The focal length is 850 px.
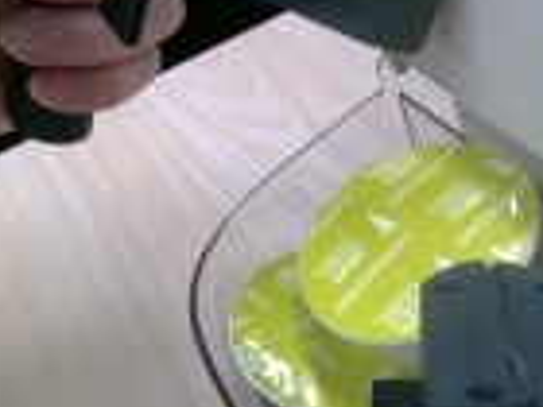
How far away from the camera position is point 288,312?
0.199m

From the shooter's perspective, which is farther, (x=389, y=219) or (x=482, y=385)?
(x=389, y=219)

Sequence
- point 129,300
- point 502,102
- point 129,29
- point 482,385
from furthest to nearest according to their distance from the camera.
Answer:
point 129,300, point 129,29, point 502,102, point 482,385

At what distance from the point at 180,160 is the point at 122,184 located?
31 millimetres

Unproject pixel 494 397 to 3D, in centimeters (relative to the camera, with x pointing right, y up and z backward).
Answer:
(2.2, -1.9, -8.1)

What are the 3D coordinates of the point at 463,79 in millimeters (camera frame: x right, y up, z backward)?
(41, 27, -180)

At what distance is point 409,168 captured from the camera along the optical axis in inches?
7.47

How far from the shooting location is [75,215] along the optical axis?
43.9 centimetres

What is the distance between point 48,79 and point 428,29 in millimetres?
115

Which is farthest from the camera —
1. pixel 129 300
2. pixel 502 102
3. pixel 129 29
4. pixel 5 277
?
pixel 5 277

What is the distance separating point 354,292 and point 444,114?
0.183ft

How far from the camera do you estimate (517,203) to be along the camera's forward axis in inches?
6.64

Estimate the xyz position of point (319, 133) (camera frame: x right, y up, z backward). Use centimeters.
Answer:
(2.6, 3.4, -42.9)

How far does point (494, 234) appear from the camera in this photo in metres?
0.166

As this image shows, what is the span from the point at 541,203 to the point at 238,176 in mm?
263

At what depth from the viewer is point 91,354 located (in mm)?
357

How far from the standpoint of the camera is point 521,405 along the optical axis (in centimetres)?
7.8

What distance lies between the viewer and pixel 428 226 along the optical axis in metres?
0.174

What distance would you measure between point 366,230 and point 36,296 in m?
0.253

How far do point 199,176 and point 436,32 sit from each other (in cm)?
25.9

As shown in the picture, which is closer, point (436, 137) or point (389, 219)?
point (389, 219)

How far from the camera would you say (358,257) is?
0.178m
